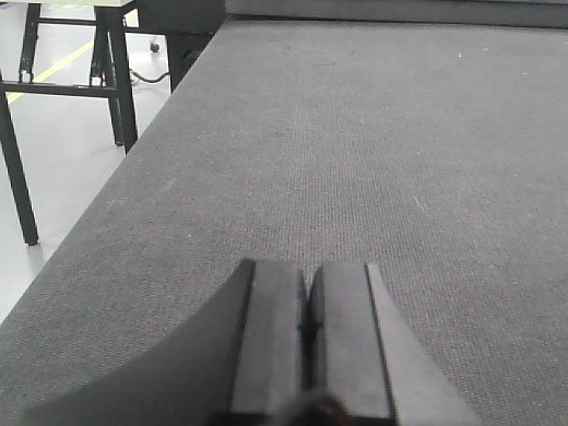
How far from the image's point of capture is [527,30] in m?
0.99

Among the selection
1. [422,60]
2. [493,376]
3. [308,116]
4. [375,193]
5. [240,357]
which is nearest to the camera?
[240,357]

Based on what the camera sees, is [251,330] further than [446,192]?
No

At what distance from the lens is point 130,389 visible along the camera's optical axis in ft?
0.23

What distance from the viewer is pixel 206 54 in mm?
809

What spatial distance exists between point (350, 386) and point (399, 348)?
14 millimetres

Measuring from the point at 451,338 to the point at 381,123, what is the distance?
31.1cm

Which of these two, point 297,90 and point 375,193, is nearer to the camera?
point 375,193

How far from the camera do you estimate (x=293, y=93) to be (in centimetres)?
63.2

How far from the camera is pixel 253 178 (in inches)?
17.23

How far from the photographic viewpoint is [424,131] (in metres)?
0.53

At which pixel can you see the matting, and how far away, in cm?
(419, 140), 51.4 cm

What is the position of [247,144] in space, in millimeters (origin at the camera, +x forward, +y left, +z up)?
(499, 34, 64)

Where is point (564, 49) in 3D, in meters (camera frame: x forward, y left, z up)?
(0.844, -0.447, 0.261)

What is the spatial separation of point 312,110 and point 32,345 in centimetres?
38.2

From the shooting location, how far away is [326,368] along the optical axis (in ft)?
0.27

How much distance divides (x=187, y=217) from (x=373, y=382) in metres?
0.32

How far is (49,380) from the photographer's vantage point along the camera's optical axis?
0.26 metres
